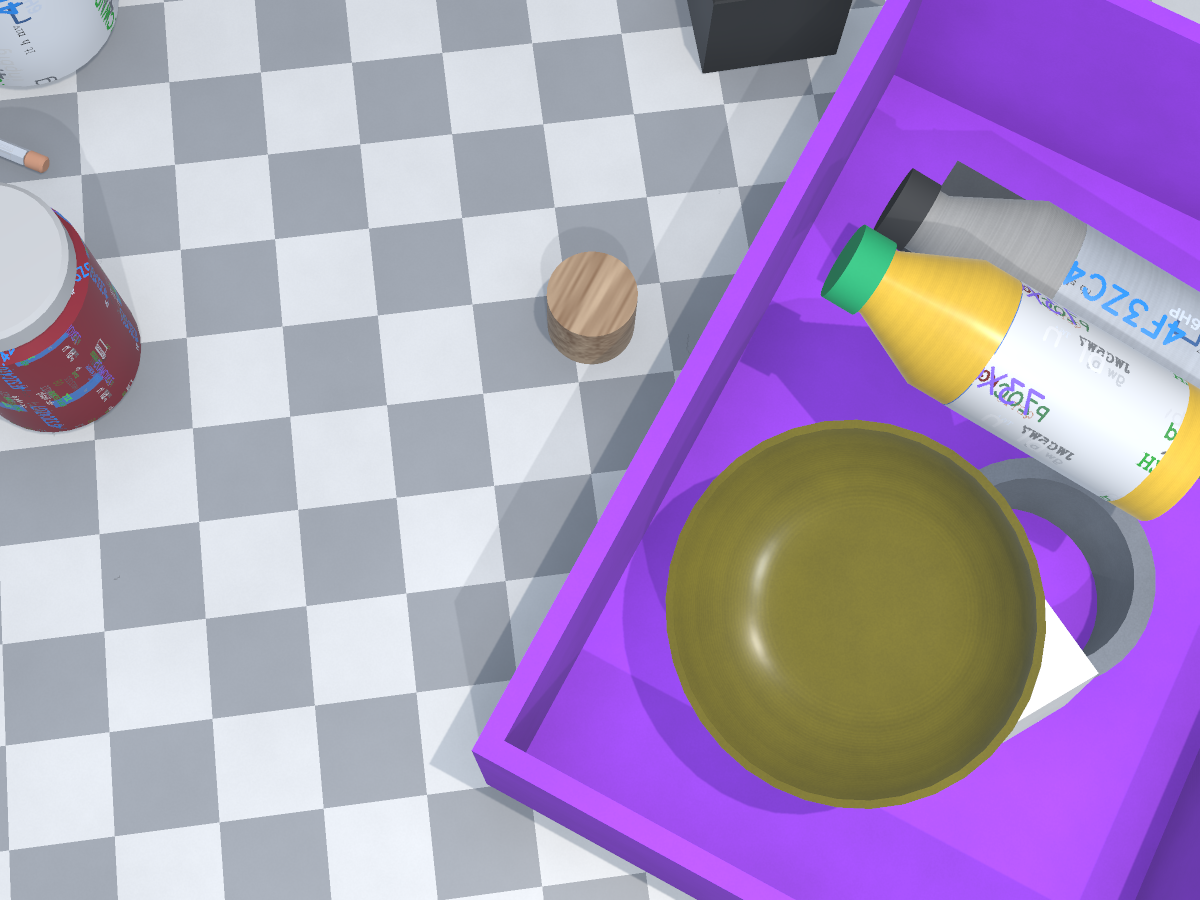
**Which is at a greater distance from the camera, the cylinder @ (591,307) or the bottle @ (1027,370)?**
The cylinder.

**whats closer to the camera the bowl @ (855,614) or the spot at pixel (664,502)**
The bowl @ (855,614).

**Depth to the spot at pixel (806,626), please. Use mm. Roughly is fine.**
About 627 mm.

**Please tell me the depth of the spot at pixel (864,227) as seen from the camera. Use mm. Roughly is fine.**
About 602 mm.

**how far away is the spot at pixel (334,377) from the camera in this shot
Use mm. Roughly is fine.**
About 734 mm.

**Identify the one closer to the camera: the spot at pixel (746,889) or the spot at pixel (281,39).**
The spot at pixel (746,889).

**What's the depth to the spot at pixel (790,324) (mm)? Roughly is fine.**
About 743 mm.

